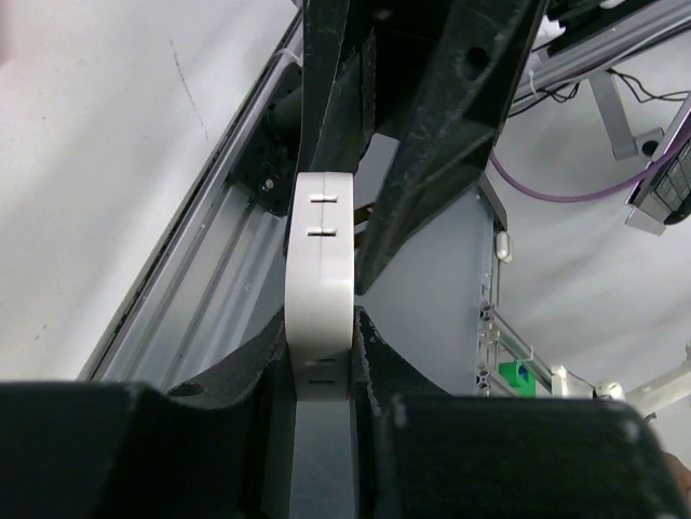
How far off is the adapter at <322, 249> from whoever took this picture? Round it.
11 cm
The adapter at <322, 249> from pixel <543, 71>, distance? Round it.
63 cm
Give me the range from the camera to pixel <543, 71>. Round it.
60 cm
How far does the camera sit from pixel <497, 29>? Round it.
11 cm
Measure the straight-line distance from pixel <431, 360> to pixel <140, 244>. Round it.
41 cm
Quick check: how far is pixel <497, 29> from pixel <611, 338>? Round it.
147 cm
